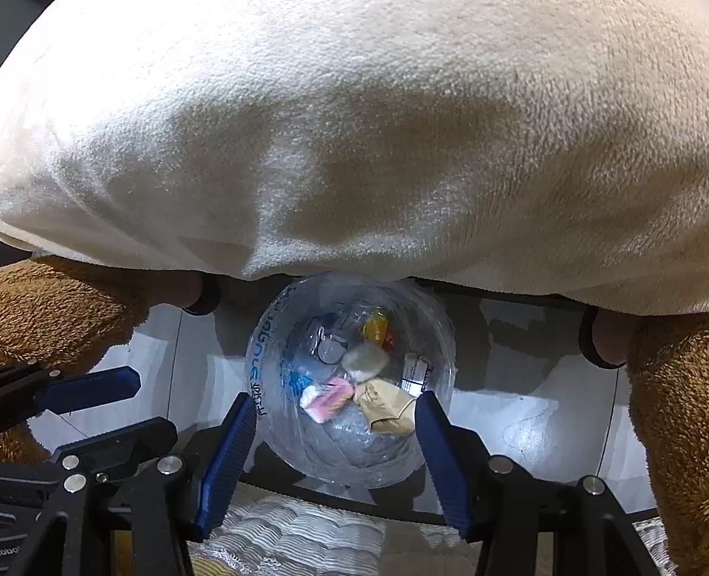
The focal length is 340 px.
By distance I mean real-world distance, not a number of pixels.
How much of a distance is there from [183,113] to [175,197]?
52 mm

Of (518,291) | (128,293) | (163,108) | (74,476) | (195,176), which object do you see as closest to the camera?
(74,476)

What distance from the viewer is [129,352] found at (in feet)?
2.051

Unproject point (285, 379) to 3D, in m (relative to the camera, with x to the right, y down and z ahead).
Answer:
(-0.097, 0.130, 0.462)

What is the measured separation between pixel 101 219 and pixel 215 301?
1.230ft

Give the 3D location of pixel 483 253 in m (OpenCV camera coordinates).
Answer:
(0.055, -0.015, 0.135)

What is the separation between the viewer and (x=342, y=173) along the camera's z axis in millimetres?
105

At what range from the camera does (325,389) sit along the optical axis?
1.537 ft

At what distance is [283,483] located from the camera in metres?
0.479

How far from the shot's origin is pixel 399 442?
419 millimetres

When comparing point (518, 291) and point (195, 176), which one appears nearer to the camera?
point (195, 176)

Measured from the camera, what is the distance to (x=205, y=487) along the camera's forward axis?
0.065 meters

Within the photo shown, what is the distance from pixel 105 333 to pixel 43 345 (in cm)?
8.1

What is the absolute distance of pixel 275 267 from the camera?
177 millimetres

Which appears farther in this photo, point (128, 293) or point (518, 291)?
point (128, 293)

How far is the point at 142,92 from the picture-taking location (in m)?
0.086

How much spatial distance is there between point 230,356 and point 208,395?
9.0cm
